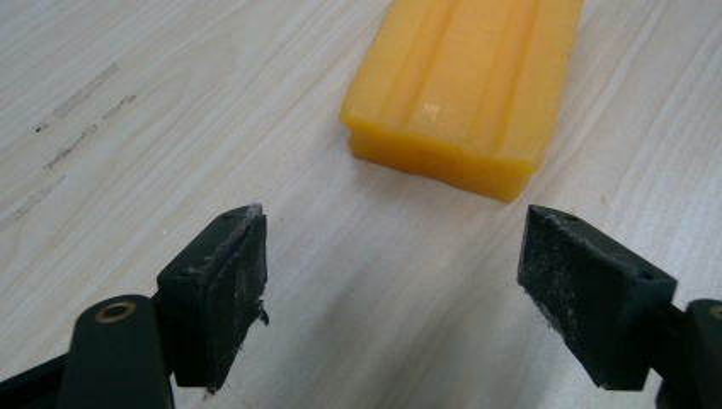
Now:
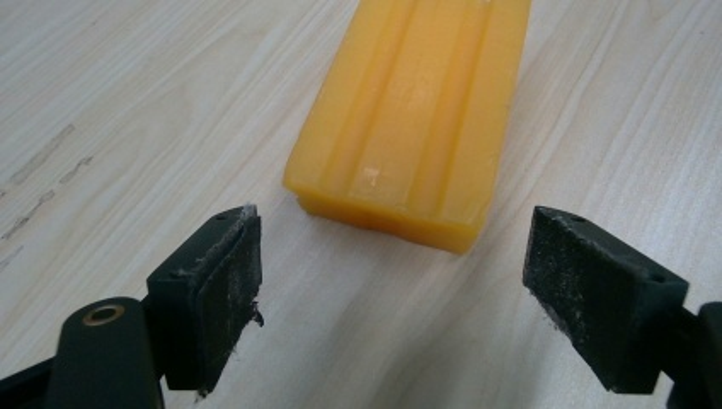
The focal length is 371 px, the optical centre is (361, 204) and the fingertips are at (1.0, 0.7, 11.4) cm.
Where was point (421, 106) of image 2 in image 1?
[481, 49]
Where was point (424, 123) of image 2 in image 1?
[484, 65]
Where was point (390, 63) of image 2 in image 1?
[449, 10]
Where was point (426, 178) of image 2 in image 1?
[486, 115]
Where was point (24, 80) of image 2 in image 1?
[68, 21]
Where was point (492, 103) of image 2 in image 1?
[553, 50]
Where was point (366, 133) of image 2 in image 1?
[426, 72]
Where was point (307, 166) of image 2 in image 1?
[365, 100]
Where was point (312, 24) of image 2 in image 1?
out of view
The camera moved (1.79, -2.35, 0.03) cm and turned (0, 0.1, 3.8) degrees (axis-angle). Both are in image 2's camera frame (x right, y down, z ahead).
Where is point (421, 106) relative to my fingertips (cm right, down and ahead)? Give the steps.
Same point in image 1: (481, 49)
Lens distortion: small
With the camera's turn undone = (481, 49) rotated by (0, -0.1, -3.8) degrees = (470, 41)
Parallax in y = 41 - 106 = -65 px
Pixels from centre = 41 - 204 = -163 px
Depth = (focal length * move down - pixels from centre * move ahead) / parallax = (371 * (-2.35) - (-163) * 0.03) / (-65) = (-871.85 - (-4.89)) / (-65) = -866.96 / (-65) = 13.3 cm
Right of the camera = (x - centre x) * depth / focal length = (421 - 361) * 13.3 / 371 = 2.2 cm
Down from the camera = (y - centre y) * depth / focal length = (106 - 204) * 13.3 / 371 = -3.5 cm
Offset = (right, down, depth) - fingertips = (2.2, -3.5, 13.3) - (1.0, 0.7, 11.4) = (1.2, -4.2, 1.9) cm
Between the fingers? no
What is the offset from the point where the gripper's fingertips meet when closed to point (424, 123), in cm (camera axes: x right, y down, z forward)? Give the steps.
Same point in image 1: (484, 65)
Lens distortion: small
With the camera's turn undone = (484, 65) rotated by (0, -0.1, -3.8) degrees = (474, 57)
Parallax in y = 57 - 123 = -66 px
Pixels from centre = 57 - 204 = -147 px
Depth = (focal length * move down - pixels from centre * move ahead) / parallax = (371 * (-2.35) - (-147) * 0.03) / (-66) = (-871.85 - (-4.41)) / (-66) = -867.44 / (-66) = 13.1 cm
Right of the camera = (x - centre x) * depth / focal length = (424 - 361) * 13.1 / 371 = 2.2 cm
Down from the camera = (y - centre y) * depth / focal length = (123 - 204) * 13.1 / 371 = -2.9 cm
Offset = (right, down, depth) - fingertips = (2.2, -2.9, 13.1) - (1.0, 0.7, 11.4) = (1.2, -3.6, 1.7) cm
Between the fingers? no
